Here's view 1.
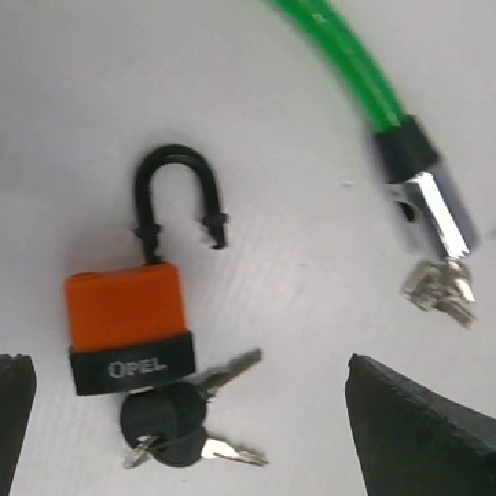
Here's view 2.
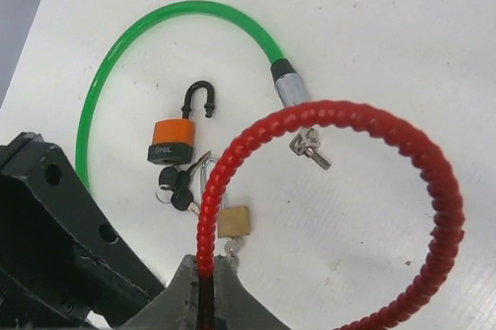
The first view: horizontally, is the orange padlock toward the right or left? left
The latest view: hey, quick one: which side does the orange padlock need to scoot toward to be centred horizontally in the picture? right
